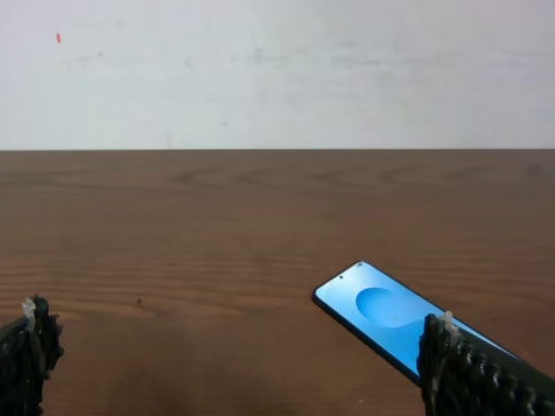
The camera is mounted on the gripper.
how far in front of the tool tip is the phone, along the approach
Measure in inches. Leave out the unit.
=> 6.9
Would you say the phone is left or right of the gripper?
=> right
